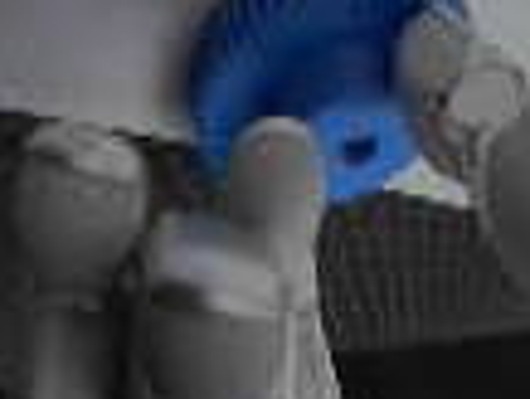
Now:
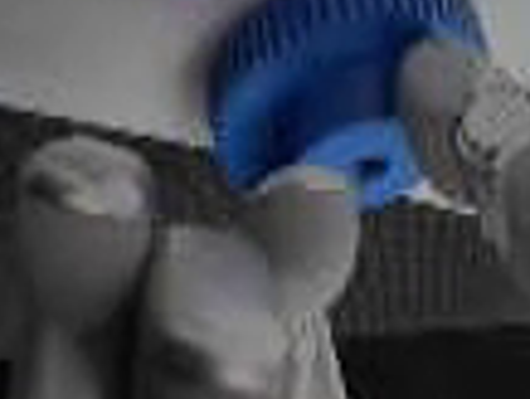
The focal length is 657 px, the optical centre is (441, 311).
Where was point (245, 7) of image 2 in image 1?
out of view
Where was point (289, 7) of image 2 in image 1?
out of view
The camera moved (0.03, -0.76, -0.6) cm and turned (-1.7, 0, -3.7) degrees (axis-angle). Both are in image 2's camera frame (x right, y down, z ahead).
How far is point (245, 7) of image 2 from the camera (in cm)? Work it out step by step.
Match in image 1: out of view, so can't triangulate
Depth by eye: about 11.3 cm
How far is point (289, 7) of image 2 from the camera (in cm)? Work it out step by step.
Match in image 1: out of view, so can't triangulate
Depth by eye: about 11.1 cm
